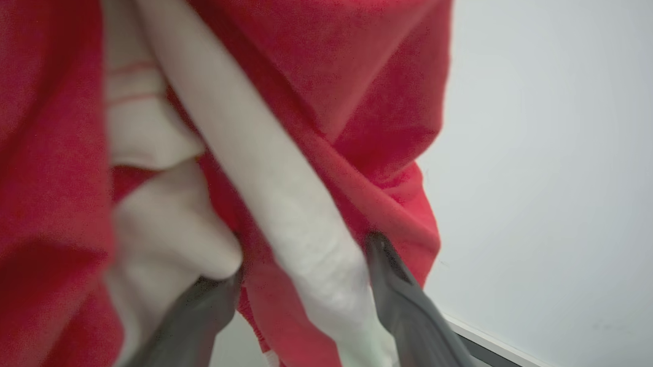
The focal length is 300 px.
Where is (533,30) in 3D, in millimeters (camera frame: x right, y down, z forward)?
(298, -221, 464)

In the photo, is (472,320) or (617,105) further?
(472,320)

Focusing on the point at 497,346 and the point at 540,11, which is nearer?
the point at 540,11

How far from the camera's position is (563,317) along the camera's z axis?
0.533 m

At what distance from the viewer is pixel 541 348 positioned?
567mm

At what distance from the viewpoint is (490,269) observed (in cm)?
59.3

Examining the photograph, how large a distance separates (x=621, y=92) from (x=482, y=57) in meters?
0.191

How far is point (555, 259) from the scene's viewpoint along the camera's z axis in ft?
1.707

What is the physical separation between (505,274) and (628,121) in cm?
31.3

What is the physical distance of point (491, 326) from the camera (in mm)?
620

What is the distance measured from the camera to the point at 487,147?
542mm

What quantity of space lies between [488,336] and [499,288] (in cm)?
12.5

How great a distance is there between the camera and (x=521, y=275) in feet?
1.837

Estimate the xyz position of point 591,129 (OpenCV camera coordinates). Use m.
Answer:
(0.383, -0.079, 0.450)

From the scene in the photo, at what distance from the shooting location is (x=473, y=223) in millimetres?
591

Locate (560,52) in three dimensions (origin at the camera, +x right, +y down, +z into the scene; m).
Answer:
(0.331, -0.185, 0.451)

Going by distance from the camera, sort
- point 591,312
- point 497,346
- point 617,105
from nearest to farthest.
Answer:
1. point 617,105
2. point 591,312
3. point 497,346

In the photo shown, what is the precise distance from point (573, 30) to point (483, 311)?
0.519 m

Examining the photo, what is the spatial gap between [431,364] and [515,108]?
1.787 feet

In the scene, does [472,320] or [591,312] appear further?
[472,320]

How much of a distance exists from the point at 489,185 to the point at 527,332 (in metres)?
0.317

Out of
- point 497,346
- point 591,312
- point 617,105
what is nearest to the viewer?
point 617,105

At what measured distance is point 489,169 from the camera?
1.802 ft
